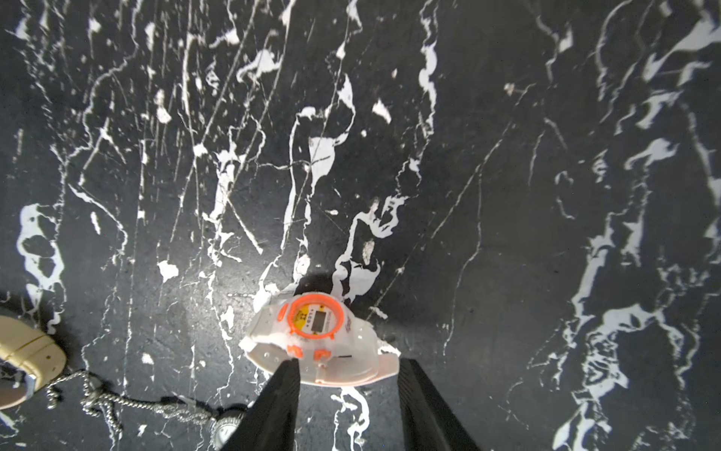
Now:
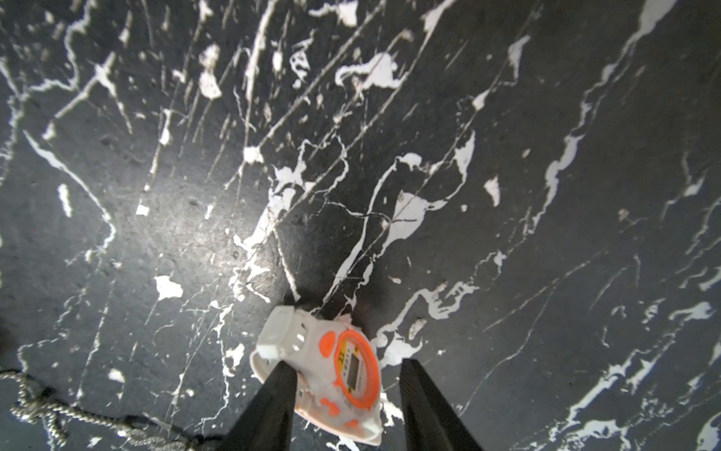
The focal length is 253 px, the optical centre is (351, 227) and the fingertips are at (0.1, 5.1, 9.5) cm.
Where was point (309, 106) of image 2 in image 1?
[226, 103]
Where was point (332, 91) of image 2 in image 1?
[237, 87]
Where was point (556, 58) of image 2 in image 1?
[384, 1]
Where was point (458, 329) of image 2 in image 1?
[407, 242]
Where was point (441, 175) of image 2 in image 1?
[335, 114]
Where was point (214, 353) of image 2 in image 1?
[212, 320]
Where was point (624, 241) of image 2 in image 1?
[525, 110]
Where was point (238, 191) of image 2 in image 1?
[197, 179]
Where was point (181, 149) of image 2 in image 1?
[155, 162]
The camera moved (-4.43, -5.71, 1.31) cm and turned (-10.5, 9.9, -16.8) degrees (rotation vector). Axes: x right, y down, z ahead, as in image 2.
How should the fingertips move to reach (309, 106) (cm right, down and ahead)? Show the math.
Same point in image 1: (226, 103)
Lens distortion: small
Without the rotation = (226, 103) rotated by (10.5, -9.9, 16.8) degrees = (205, -26)
Shift in y = -26 - 106 = -132 px
Pixels from centre = -26 - 227 = -253 px
Depth = (focal length × move down - pixels from centre × move ahead) / shift = (253 × (-5.71) - (-253) × 1.31) / (-132) = (-1444.63 - (-331.43)) / (-132) = -1113.2 / (-132) = 8.4 cm
Right of the camera ≈ -1.4 cm
Down from the camera ≈ -3.7 cm
Offset = (right, down, depth) - fingertips = (-1.4, -3.7, 8.4) - (0.1, 5.1, 9.5) = (-1.5, -8.8, -1.1) cm
Between the fingers? no
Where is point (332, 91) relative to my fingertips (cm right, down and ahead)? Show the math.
Same point in image 1: (237, 87)
Lens distortion: small
Without the rotation = (237, 87) rotated by (10.5, -9.9, 16.8) degrees = (224, -42)
Shift in y = -42 - 91 = -133 px
Pixels from centre = -42 - 227 = -269 px
Depth = (focal length × move down - pixels from centre × move ahead) / shift = (253 × (-5.71) - (-269) × 1.31) / (-133) = (-1444.63 - (-352.39)) / (-133) = -1092.24 / (-133) = 8.2 cm
Right of the camera ≈ -0.6 cm
Down from the camera ≈ -4.1 cm
Offset = (right, down, depth) - fingertips = (-0.6, -4.1, 8.2) - (0.1, 5.1, 9.5) = (-0.7, -9.2, -1.3) cm
Between the fingers? no
